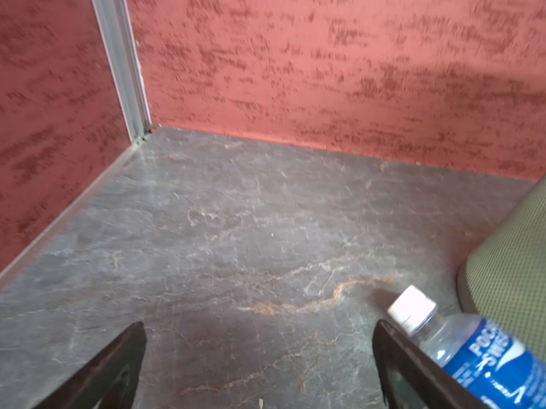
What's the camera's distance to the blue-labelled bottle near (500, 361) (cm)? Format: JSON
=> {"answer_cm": 15}
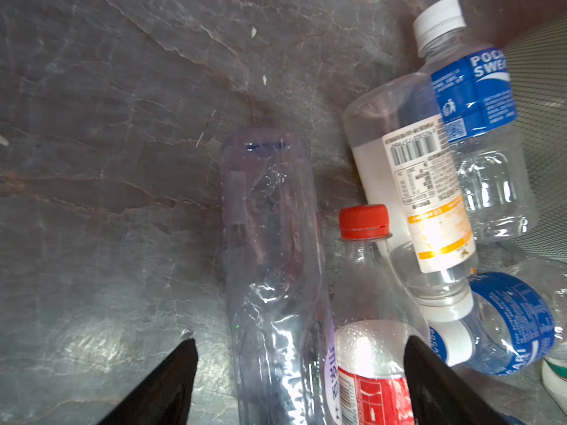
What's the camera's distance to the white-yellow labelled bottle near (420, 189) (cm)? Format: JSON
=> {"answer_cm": 14}
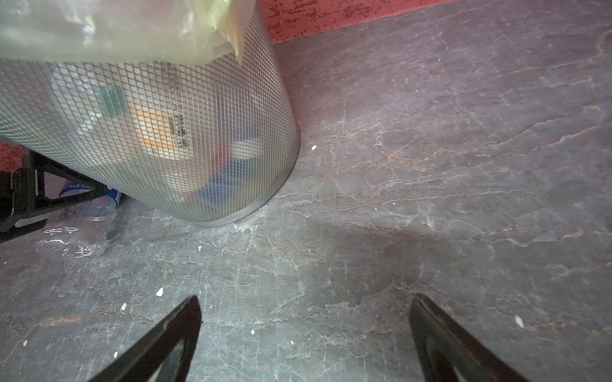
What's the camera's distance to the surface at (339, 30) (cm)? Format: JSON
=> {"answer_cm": 41}
